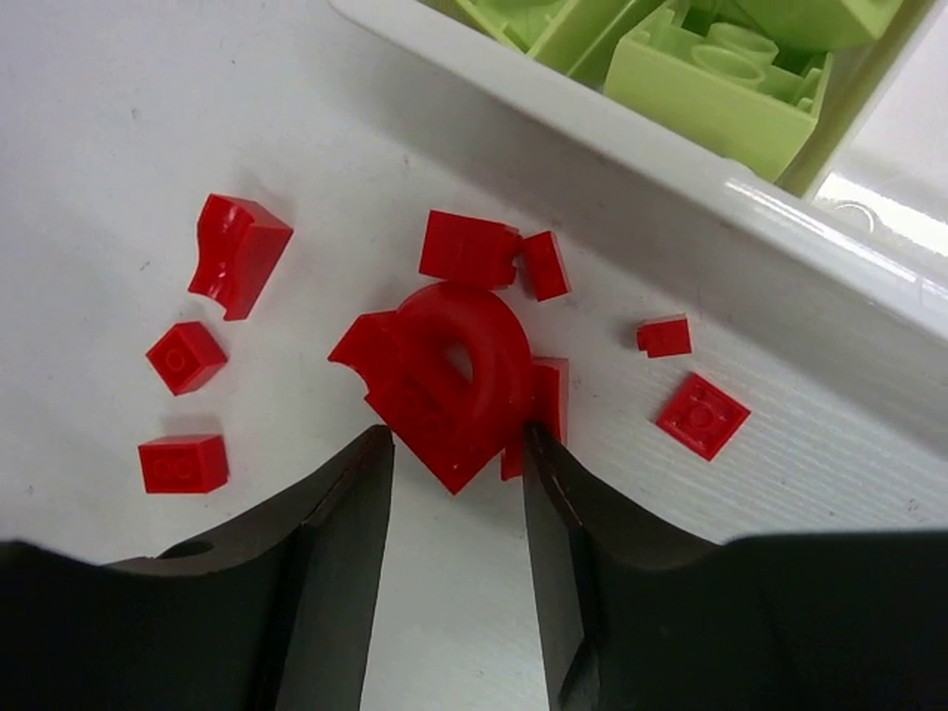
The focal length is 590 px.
Suppose the photo is turned upside down. Does the red two-stud brick near (185, 356) end up nearer the bottom than the green block near (696, 73)?
No

If you convert top-origin pixel y to y-up coordinates using y' = height - y, which has the larger y', the green block near (696, 73) or the tiny red lego near (702, 418)?
The green block

Is the red two-stud brick near (185, 356) the wrong answer to 'which is more to the left in this image, the red two-stud brick near (185, 356) or the green block near (696, 73)?'
No

Told to pick the object farther right in the photo, which should the robot choose: the red two-stud brick near (185, 356) or the green block near (696, 73)?
The green block

If the only one of the green block near (696, 73) and the red two-stud brick near (185, 356) left unmoved is the one nearest the lens, is the red two-stud brick near (185, 356) left unmoved?
No

If I flick the tiny red lego near (702, 418) sideways toward whichever left-or-right border of the image is closest, does it go left or right?
Right

